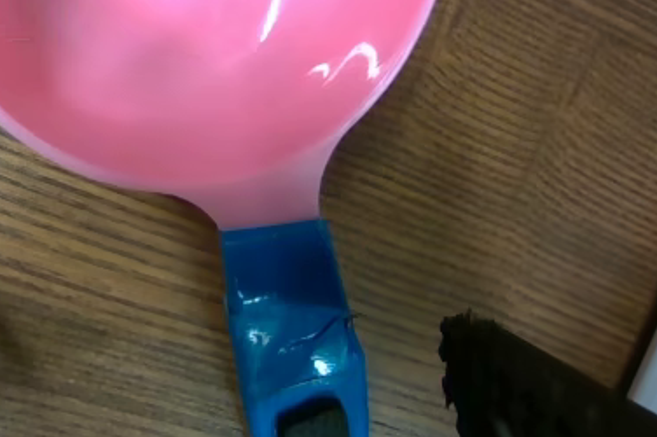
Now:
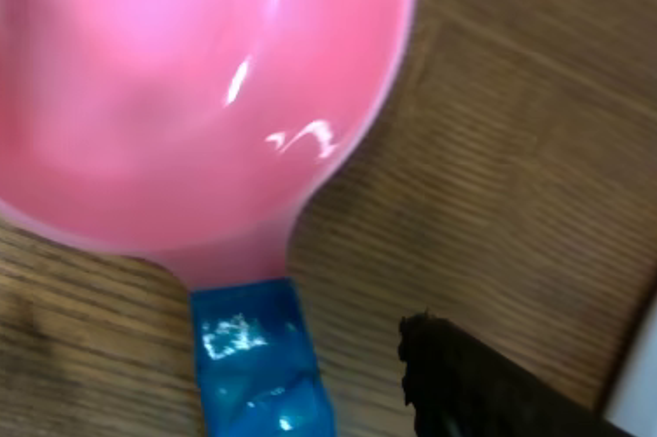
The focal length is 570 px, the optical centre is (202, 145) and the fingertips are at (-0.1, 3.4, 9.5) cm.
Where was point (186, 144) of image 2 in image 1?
[213, 87]
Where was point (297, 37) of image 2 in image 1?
out of view
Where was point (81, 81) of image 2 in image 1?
[106, 22]
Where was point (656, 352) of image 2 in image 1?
out of view
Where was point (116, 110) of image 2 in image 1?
[139, 59]
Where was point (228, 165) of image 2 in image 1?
[261, 102]
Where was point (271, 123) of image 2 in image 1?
[302, 63]
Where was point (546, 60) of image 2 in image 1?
[584, 3]
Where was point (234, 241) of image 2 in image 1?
[267, 179]
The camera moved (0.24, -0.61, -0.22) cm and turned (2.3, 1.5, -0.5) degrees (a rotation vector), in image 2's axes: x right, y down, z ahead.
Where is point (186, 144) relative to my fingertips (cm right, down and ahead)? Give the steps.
Same point in image 1: (213, 87)
Lens distortion: small
With the camera's turn undone = (213, 87) rotated by (-2.3, -1.5, 0.5) degrees = (198, 110)
Parallax in y = 110 − 144 = -34 px
Pixels from centre = 110 − 145 = -35 px
Depth = (focal length × move down − pixels from centre × move ahead) / parallax = (570 × (-0.61) − (-35) × (-0.22)) / (-34) = (-347.7 − 7.7) / (-34) = -355.4 / (-34) = 10.5 cm
Right of the camera = (x − centre x) × depth / focal length = (186 − 202) × 10.5 / 570 = -0.3 cm
Down from the camera = (y − centre y) × depth / focal length = (144 − 145) × 10.5 / 570 = 0.0 cm
From the fingertips = (right, down, depth) − fingertips = (-0.3, 0.0, 10.5) − (-0.1, 3.4, 9.5) = (-0.2, -3.4, 1.0) cm
Would the fingertips close on that exact spot? no
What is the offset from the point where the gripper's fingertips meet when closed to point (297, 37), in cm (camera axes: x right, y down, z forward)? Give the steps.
Same point in image 1: out of view, so can't triangulate
Depth ≈ 10.1 cm
Right of the camera = (x − centre x) × depth / focal length = (297 − 202) × 10.1 / 570 = 1.7 cm
Down from the camera = (y − centre y) × depth / focal length = (37 − 145) × 10.1 / 570 = -1.9 cm
From the fingertips = (right, down, depth) − fingertips = (1.7, -1.9, 10.1) − (-0.1, 3.4, 9.5) = (1.8, -5.3, 0.6) cm
Would the fingertips close on that exact spot? no
